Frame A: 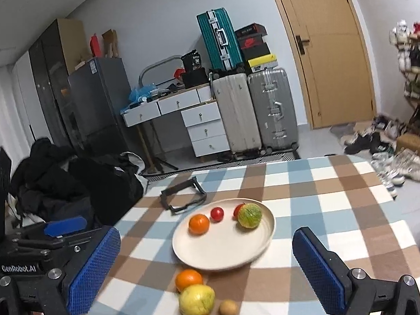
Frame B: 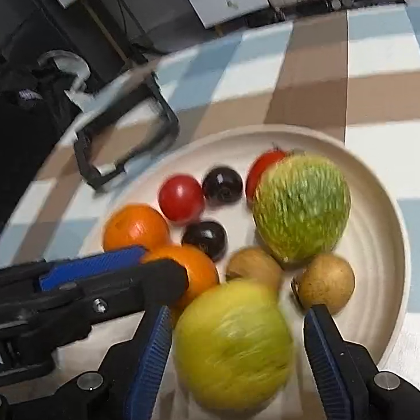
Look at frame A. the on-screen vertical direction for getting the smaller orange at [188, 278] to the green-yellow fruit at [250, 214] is up
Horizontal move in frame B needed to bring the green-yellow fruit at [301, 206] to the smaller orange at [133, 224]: left.
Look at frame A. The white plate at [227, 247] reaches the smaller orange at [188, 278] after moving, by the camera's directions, 7 cm to the left, 2 cm down and 9 cm back.
